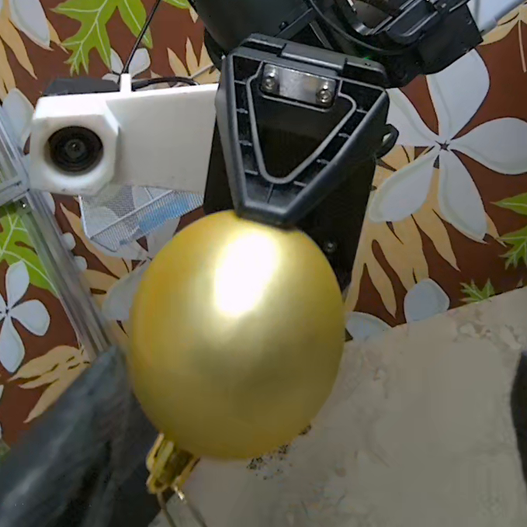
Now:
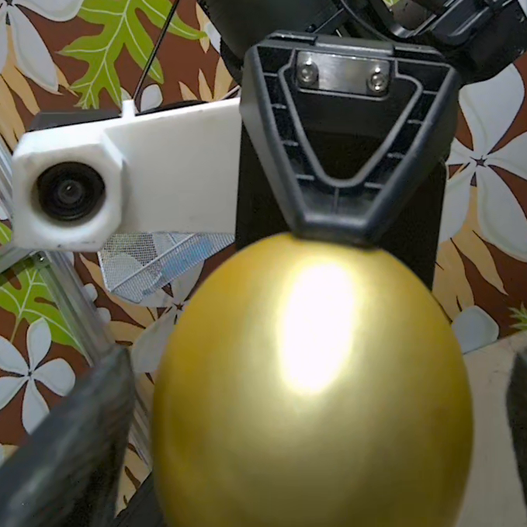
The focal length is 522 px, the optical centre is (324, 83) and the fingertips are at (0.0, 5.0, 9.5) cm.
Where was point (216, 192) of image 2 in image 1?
[192, 161]
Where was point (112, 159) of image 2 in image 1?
[110, 126]
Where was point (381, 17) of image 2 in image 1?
[345, 16]
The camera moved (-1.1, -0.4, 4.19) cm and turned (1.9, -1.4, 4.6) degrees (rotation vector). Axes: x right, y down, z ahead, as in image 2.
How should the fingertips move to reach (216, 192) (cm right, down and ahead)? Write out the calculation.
Match in image 1: (192, 161)
Lens distortion: small
With the camera's turn undone = (192, 161) rotated by (-1.9, 1.4, -4.6) degrees = (212, 188)
Disparity in x = 212 - 216 = -4 px, too small to triangulate
Depth ≈ 18.6 cm
Right of the camera ≈ -3.9 cm
Down from the camera ≈ 3.6 cm
From the fingertips = (right, down, depth) - fingertips = (-3.9, 3.6, 18.6) - (0.0, 5.0, 9.5) = (-3.9, -1.4, 9.1) cm
Between the fingers? no
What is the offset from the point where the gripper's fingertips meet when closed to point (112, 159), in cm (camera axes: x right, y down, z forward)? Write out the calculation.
Match in image 1: (110, 126)
Lens distortion: small, but non-square pixels can throw off triangulation
Depth ≈ 16.9 cm
Right of the camera ≈ -6.9 cm
Down from the camera ≈ 2.3 cm
From the fingertips = (right, down, depth) - fingertips = (-6.9, 2.3, 16.9) - (0.0, 5.0, 9.5) = (-6.9, -2.7, 7.4) cm
Between the fingers? no
